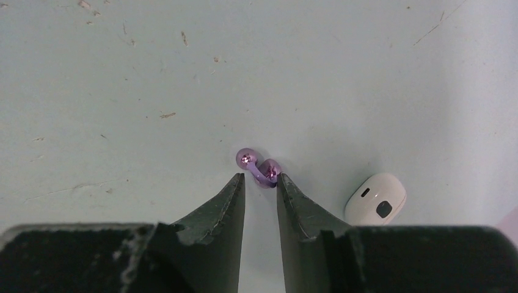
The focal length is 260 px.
**Question:** Along the line the hand is pointing, how far ahead of the fingertips does the purple earbud seen at 265,173 lie?
**Answer:** 0.5 inches

**Question:** Does the extended centerline of the gripper come within 1 inch of the purple earbud seen at 265,173?
**Answer:** Yes

